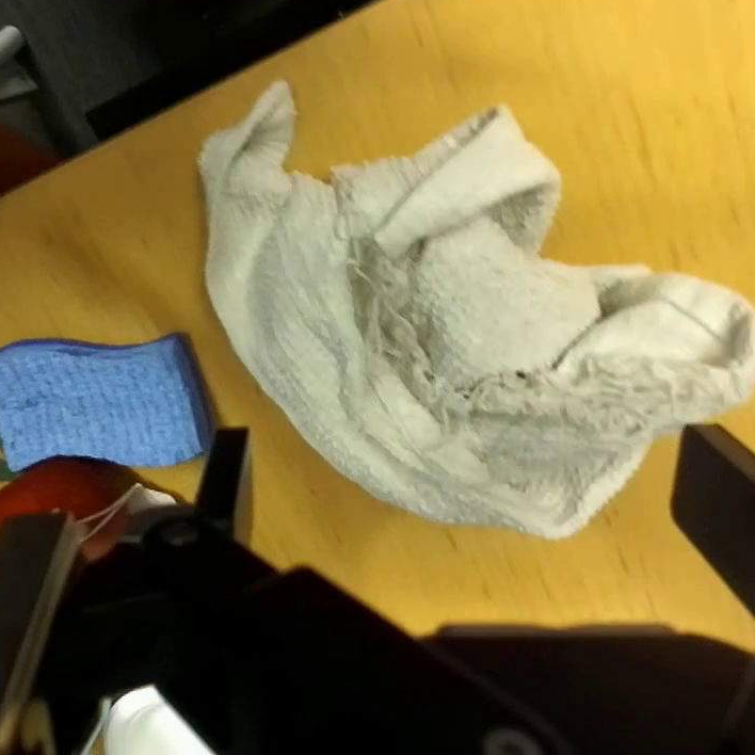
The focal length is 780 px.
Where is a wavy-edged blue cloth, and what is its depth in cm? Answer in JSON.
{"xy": [102, 401], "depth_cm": 39.8}
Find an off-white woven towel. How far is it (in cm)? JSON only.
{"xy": [482, 369], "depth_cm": 28.0}
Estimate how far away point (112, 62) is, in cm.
112.2
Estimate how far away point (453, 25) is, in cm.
29.7
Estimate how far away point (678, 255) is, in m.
0.322
